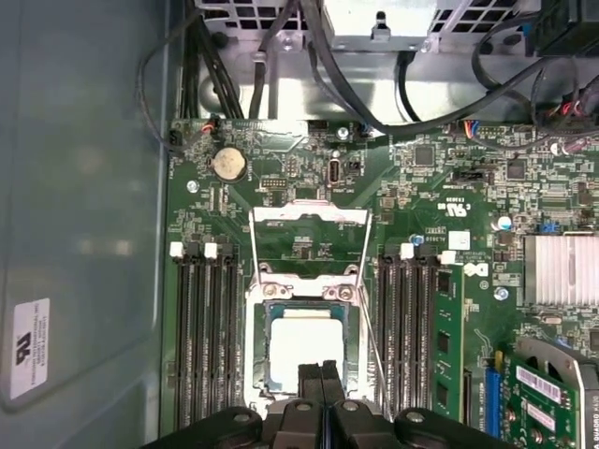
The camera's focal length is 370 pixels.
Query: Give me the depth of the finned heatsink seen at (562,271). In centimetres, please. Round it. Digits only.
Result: 22
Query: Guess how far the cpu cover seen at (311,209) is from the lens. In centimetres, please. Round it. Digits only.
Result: 23
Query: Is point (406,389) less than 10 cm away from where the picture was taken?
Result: no
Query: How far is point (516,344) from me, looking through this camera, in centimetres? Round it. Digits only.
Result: 23
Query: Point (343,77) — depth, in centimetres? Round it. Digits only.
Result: 18
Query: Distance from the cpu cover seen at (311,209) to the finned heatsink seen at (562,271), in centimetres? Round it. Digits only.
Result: 16
